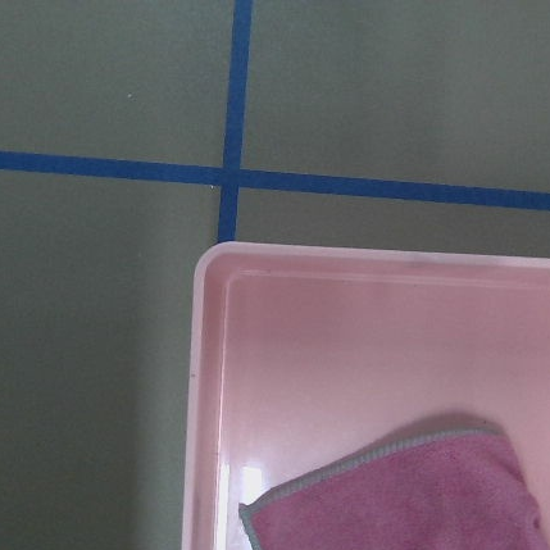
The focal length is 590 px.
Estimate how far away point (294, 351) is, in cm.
34.3
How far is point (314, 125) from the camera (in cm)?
33.9
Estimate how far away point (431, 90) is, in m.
0.341
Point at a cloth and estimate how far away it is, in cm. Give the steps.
Pixel: (418, 526)
Edge pixels: (244, 523), (537, 523)
Span in pixels = 537 - 244 = 293 px
Real span ~ 16.1 cm
Depth = focal length * real span / span in pixels = 590 * 16.1 / 293 = 32.4 cm
